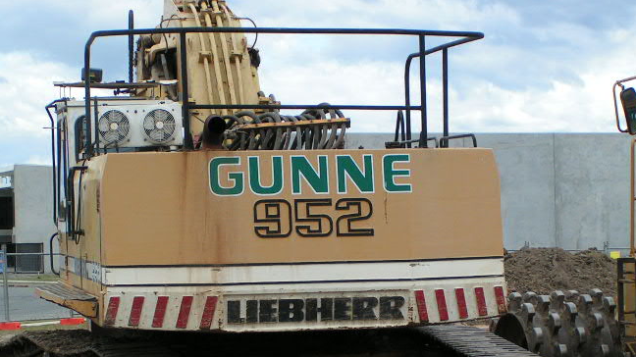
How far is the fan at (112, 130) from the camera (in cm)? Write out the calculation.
Edges: (114, 109), (114, 146)
True span ≈ 31.4 cm
Apparent span = 146 - 109 = 37 px
Focal length ≈ 2150 px
Depth = focal length × true span / apparent span = 2150 × 31.4 / 37 = 1824.6 cm
